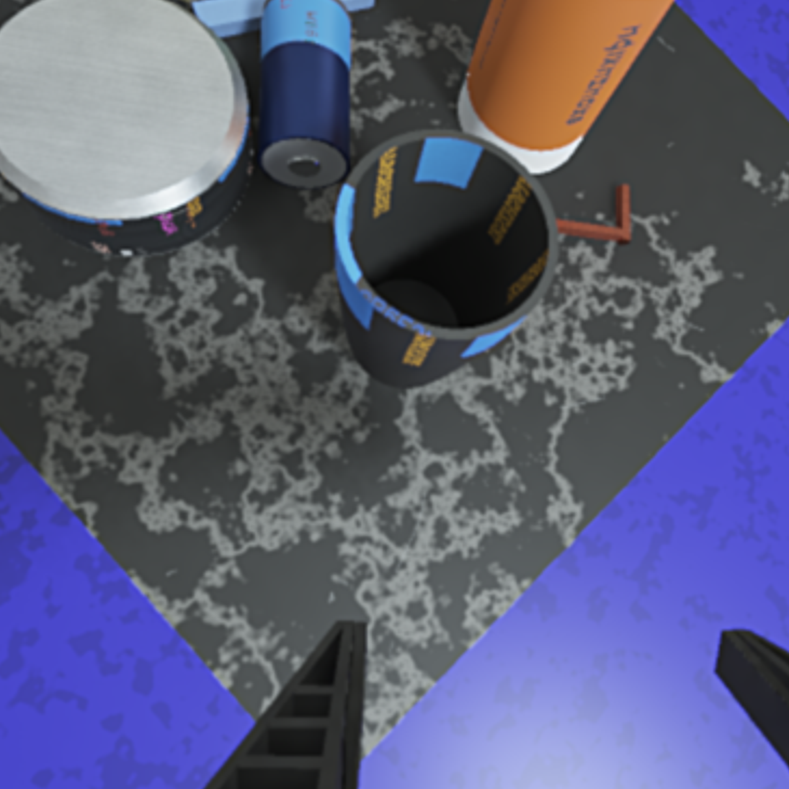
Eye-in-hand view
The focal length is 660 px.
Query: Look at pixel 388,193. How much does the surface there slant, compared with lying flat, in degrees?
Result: 86
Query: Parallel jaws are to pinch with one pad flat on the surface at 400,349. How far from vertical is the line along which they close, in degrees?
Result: 86
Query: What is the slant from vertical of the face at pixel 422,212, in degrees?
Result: 5
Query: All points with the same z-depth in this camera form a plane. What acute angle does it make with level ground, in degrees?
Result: 16
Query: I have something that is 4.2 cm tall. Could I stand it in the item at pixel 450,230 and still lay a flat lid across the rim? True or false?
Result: True
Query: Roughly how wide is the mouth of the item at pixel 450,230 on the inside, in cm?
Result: 5.4
